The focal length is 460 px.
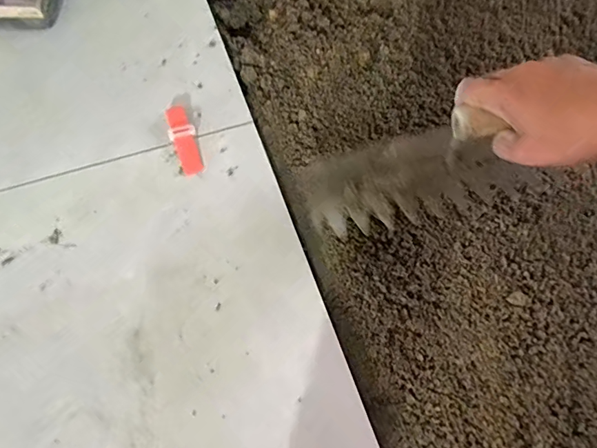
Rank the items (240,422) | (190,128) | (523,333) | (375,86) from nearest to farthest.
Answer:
1. (240,422)
2. (523,333)
3. (190,128)
4. (375,86)

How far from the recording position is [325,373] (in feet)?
1.43

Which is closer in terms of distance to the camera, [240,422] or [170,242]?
[240,422]

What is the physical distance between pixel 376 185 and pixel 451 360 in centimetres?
18.4

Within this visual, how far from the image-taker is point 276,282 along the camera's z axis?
0.47 m

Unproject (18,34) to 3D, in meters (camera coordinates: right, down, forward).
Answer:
(-0.351, -0.238, 0.570)

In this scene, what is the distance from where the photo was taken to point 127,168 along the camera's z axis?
51.3 centimetres

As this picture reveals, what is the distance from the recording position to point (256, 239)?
1.593 feet

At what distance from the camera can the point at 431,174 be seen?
1.478 ft

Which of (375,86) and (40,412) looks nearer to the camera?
(40,412)

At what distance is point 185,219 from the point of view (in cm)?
48.9

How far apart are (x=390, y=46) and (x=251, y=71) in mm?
186

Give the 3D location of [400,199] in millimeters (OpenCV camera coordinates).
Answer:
(99, -23, 444)

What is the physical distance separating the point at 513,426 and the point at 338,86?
0.41 m

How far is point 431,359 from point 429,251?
0.11 m

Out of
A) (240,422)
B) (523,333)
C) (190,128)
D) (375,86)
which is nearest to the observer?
(240,422)

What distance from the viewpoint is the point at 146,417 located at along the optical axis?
0.42 meters

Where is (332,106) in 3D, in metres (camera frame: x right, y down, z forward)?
(0.042, -0.143, 0.557)

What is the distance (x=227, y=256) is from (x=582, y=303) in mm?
368

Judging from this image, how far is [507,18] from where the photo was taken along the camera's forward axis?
0.62m

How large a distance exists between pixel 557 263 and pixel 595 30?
351mm

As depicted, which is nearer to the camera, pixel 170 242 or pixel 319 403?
pixel 319 403

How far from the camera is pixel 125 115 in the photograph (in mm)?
545
